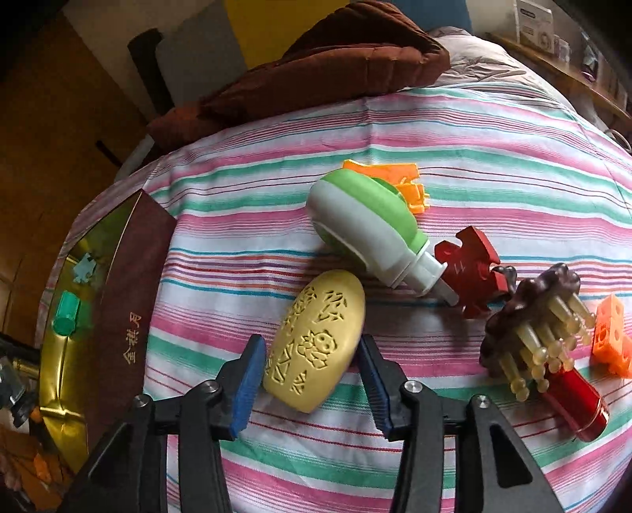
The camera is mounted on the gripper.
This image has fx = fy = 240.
Point to the yellow egg-shaped soap, then give the depth in metres.
(x=316, y=343), 0.101 m

Locate the brown quilt and estimate the distance from the camera (metres).
(x=316, y=75), 0.211 m

Pick the farther one: point (x=514, y=297) or point (x=130, y=158).
point (x=130, y=158)

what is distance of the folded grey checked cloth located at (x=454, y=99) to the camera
No folded grey checked cloth in view, so I can't say.

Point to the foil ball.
This image doesn't seem to have a foil ball in it.

How far is point (x=286, y=332) from point (x=273, y=474)?
0.087 m

Give the pixel coordinates of the striped sheet.
(x=454, y=130)

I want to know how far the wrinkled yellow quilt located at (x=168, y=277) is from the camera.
There isn't a wrinkled yellow quilt in this view.

Where in the image can you see the white-and-green plug-in bottle?
(x=367, y=233)

